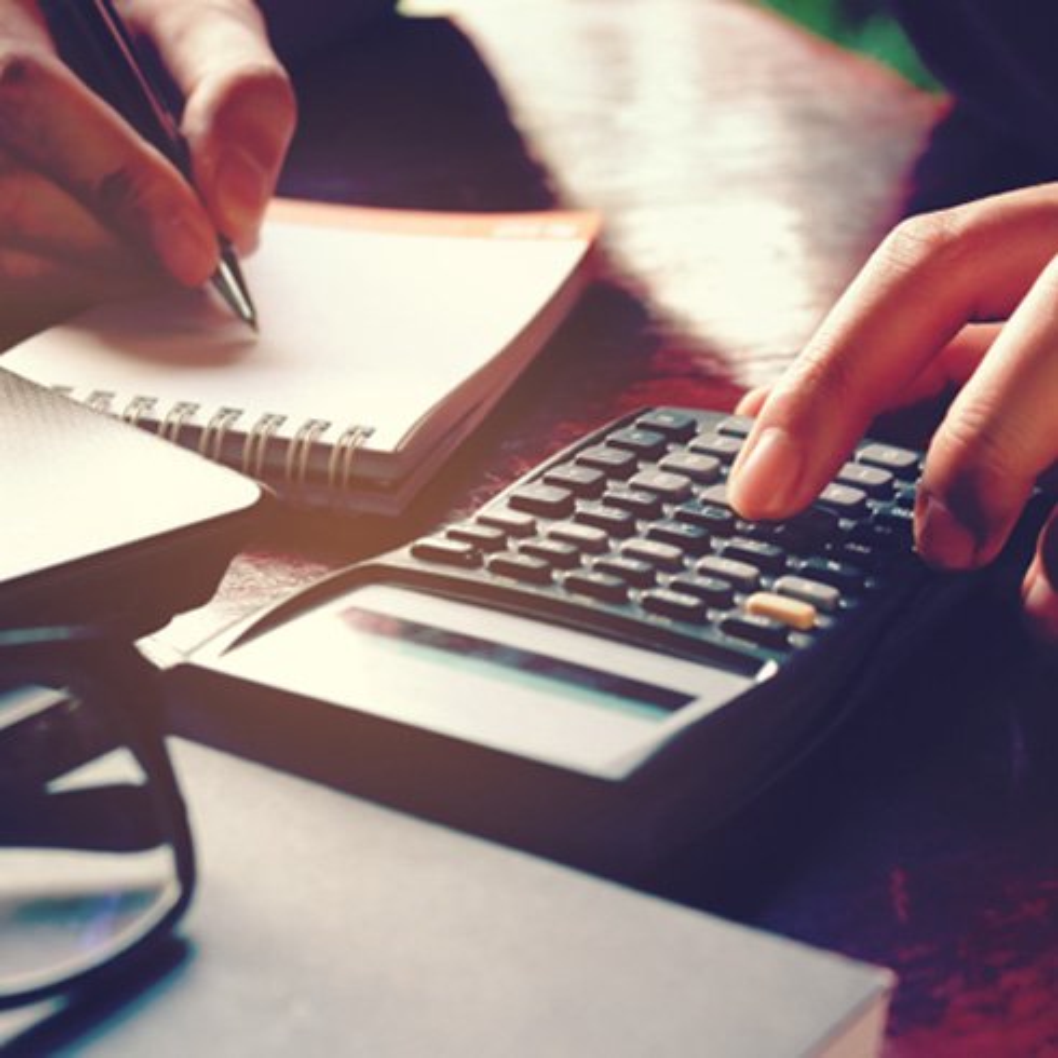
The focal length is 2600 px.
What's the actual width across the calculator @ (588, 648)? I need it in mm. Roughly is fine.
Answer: roughly 66 mm
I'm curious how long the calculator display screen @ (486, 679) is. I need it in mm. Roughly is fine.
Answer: roughly 77 mm
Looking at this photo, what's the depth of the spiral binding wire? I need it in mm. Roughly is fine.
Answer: roughly 496 mm
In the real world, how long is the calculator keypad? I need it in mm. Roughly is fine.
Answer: roughly 82 mm
